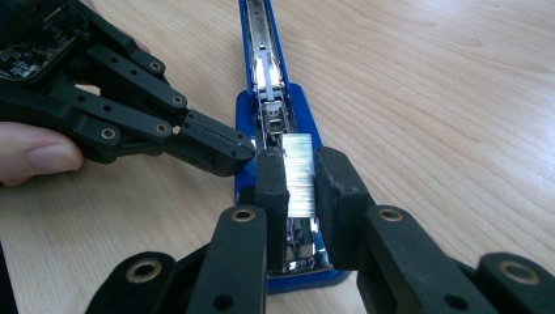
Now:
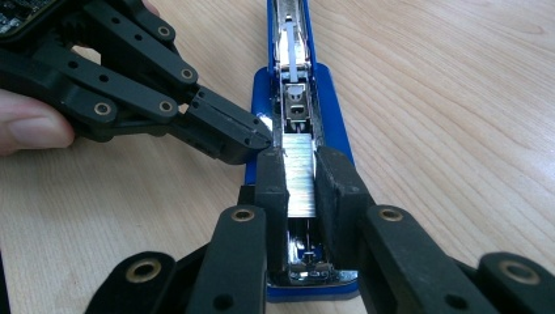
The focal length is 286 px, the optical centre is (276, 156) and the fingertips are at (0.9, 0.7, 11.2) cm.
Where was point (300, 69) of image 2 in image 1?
[275, 89]
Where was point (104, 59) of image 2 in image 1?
[103, 93]
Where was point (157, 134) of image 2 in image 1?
[154, 153]
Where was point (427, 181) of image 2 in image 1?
[395, 176]
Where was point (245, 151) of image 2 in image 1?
[233, 162]
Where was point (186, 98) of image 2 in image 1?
[178, 121]
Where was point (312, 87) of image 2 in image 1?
[287, 103]
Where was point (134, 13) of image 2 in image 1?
[129, 53]
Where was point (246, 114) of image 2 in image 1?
[232, 130]
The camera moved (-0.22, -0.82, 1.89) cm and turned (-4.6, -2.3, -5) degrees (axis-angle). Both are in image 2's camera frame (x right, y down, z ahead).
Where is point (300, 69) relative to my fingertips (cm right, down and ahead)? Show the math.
Match in image 1: (275, 89)
Lens distortion: small
With the camera's turn undone = (275, 89) rotated by (4.6, 2.3, 5) degrees = (294, 65)
Shift in x = 294 - 300 = -6 px, too small to triangulate
Depth by eye ≈ 14.7 cm
Right of the camera = (x - centre x) * depth / focal length = (300 - 276) * 14.7 / 286 = 1.2 cm
Down from the camera = (y - centre y) * depth / focal length = (69 - 156) * 14.7 / 286 = -4.5 cm
From the fingertips = (right, down, depth) - fingertips = (1.2, -4.5, 14.7) - (0.9, 0.7, 11.2) = (0.3, -5.2, 3.5) cm
If I closed now, would that point be between the fingertips? no
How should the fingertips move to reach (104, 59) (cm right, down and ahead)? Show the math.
Match in image 1: (103, 93)
Lens distortion: small
With the camera's turn undone = (103, 93) rotated by (4.6, 2.3, 5) degrees = (122, 56)
Shift in x = 122 - 104 = 18 px
Pixels from centre = 122 - 276 = -154 px
Depth = (focal length * move right - pixels from centre * move ahead) / shift = (286 * (-0.22) - (-154) * 1.89) / 18 = (-62.92 - (-291.06)) / 18 = 228.14 / 18 = 12.7 cm
Right of the camera ≈ -7.8 cm
Down from the camera ≈ -4.4 cm
From the fingertips = (right, down, depth) - fingertips = (-7.8, -4.4, 12.7) - (0.9, 0.7, 11.2) = (-8.7, -5.1, 1.5) cm
If I closed now, would that point be between the fingertips? no
